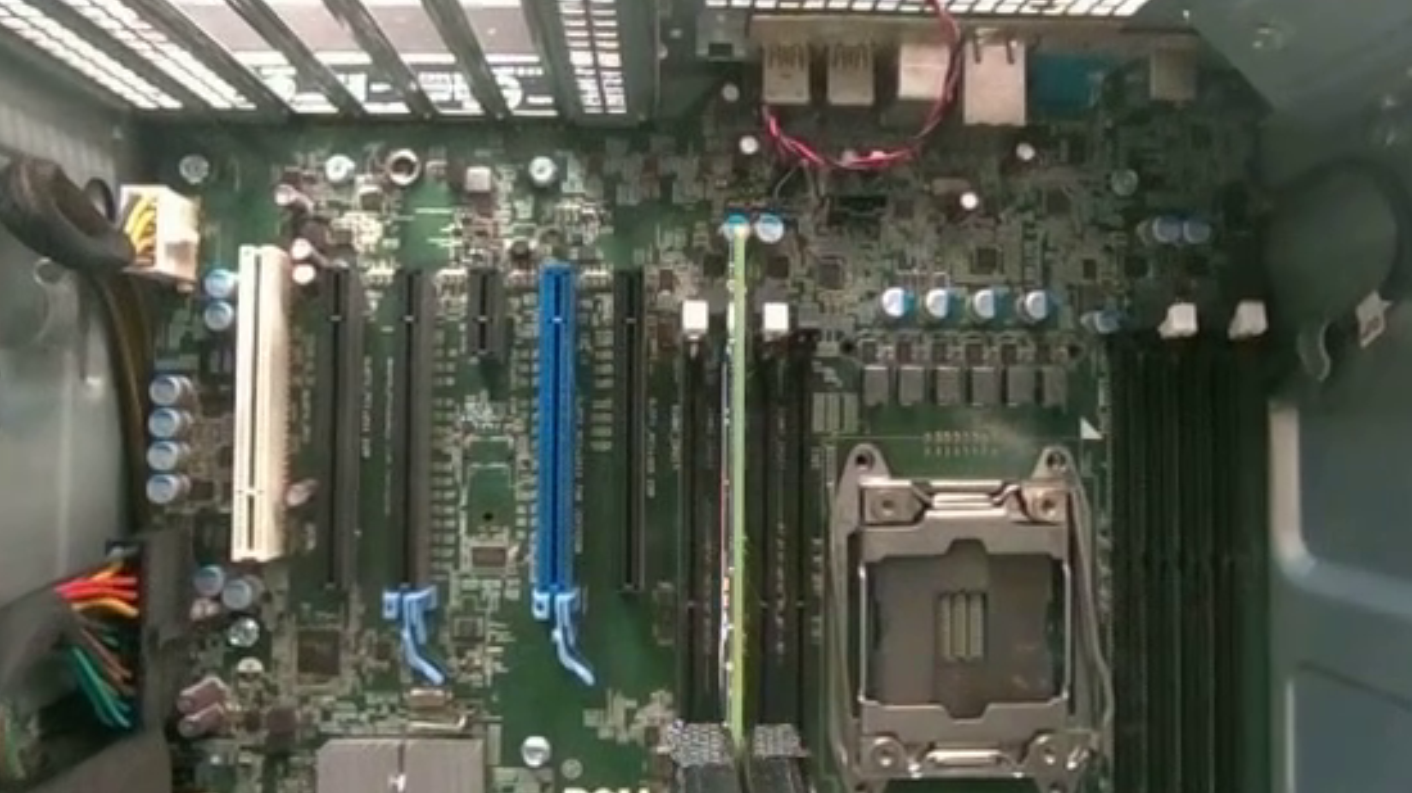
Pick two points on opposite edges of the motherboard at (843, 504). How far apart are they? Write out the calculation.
Real size ≈ 30.9 cm
Edge pixels: (181, 519), (1251, 495)
Size in pixels = √((1251 - 181)² + (519 - 495)²) = 1070 px
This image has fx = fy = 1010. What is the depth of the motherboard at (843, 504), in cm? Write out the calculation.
Distance from the camera = focal length · real size / size in pixels = 1010 · 30.9 / 1070 = 29.2 cm
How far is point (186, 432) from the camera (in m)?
0.285
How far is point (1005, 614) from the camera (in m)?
0.289
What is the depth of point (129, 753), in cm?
24.2
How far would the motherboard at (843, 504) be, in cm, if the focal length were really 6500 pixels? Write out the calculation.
Distance from the camera = focal length · real size / size in pixels = 6500 · 30.9 / 1070 = 187.7 cm
